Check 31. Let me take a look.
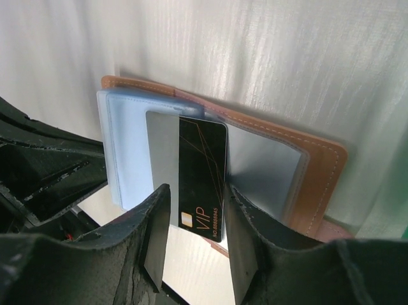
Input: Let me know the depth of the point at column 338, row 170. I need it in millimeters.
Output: 112
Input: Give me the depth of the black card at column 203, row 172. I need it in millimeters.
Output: 151
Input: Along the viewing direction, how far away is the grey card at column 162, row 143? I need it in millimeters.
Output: 157
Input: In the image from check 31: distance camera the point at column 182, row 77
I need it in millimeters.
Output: 148
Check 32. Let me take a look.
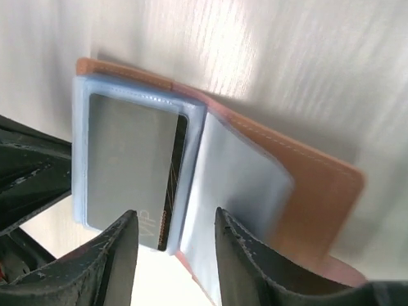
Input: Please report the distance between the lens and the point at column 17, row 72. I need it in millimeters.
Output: 236
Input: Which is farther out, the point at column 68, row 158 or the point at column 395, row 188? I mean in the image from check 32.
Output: point at column 68, row 158
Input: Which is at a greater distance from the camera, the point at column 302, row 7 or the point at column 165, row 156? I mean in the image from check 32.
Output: point at column 165, row 156
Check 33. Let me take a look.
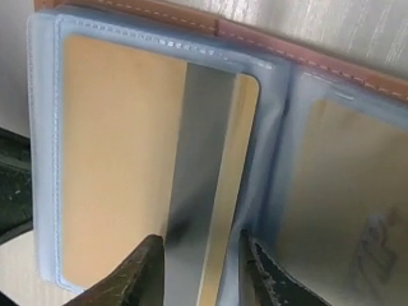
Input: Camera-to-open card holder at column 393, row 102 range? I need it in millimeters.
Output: 111
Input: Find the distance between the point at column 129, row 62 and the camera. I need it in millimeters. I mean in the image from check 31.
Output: 173
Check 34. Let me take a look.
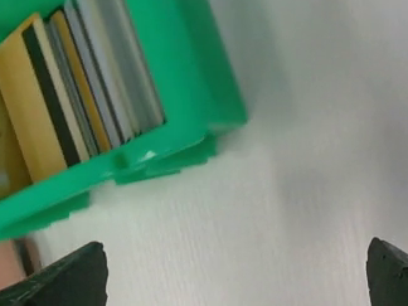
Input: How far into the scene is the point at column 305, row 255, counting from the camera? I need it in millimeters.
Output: 239
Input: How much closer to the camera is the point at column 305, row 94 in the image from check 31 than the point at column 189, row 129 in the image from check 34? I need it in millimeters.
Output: 68
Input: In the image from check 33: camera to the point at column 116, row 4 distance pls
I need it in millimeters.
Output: 146
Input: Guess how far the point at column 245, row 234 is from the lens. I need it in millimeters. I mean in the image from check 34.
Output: 253
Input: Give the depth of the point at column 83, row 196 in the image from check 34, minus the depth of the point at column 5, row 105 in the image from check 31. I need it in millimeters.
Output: 121
